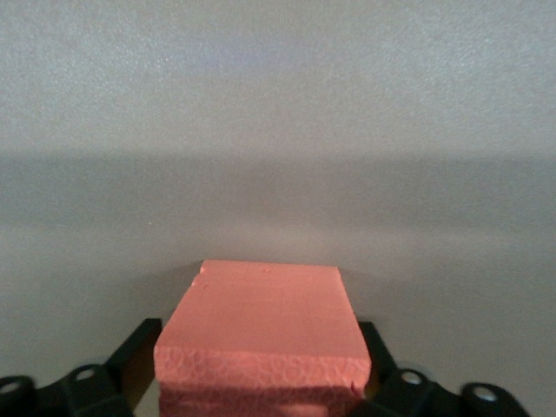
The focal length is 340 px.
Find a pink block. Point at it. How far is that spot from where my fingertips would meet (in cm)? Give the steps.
Where the fingertips would meet: pixel (259, 339), depth ≈ 16.4 cm
Pink block: pixel (261, 339), depth ≈ 9.6 cm
Ahead = object depth - fingertip depth = 9.6 - 16.4 = -6.8 cm
Right of the fingertips ≈ 0.5 cm
Down from the fingertips ≈ -2.6 cm
Total distance = sqrt(ahead^2 + right^2 + down^2) = sqrt((-6.8)^2 + 0.5^2 + (-2.6)^2) = 7.3 cm
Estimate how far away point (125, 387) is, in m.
0.115
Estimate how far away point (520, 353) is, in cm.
15.6
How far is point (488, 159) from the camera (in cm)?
13.4
